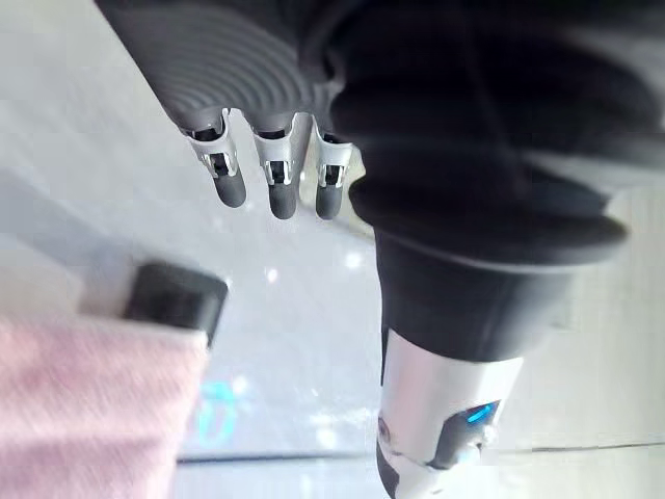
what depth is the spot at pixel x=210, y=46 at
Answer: Approximately 66mm.
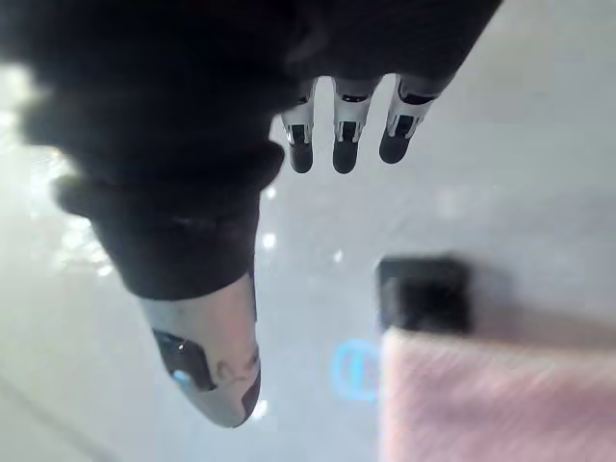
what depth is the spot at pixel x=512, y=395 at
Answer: Approximately 193mm.
